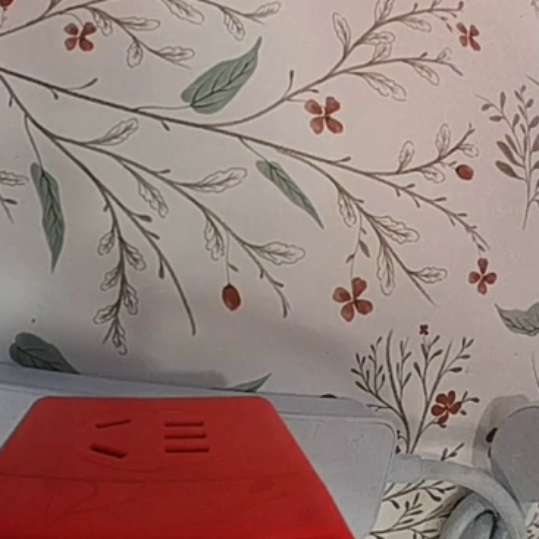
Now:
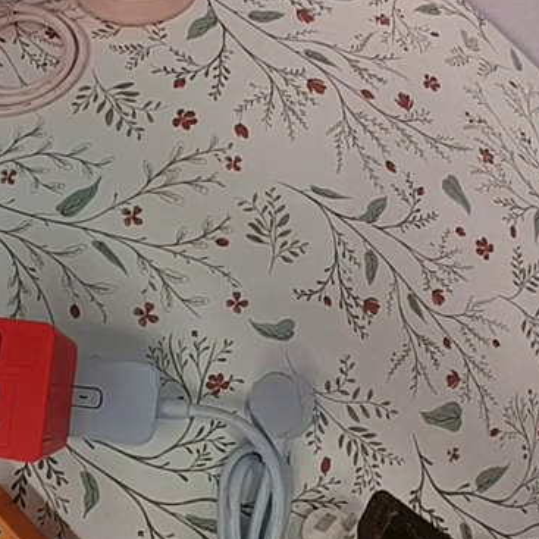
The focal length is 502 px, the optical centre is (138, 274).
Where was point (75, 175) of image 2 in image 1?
[212, 33]
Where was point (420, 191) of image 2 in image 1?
out of view
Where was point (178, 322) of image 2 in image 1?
[401, 311]
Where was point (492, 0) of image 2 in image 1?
out of view
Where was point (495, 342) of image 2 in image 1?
out of view
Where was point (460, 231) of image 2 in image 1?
out of view
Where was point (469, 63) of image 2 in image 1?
out of view
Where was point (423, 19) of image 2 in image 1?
out of view
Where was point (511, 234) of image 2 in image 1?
out of view
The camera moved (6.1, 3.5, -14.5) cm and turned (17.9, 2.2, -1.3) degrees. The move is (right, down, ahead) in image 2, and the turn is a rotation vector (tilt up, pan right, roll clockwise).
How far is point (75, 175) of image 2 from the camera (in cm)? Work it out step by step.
In image 1: (212, 33)
Lens distortion: too large to triangulate
Depth ≈ 31.8 cm
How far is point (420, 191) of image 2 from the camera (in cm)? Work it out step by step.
In image 1: out of view, so can't triangulate
Depth ≈ 31.4 cm
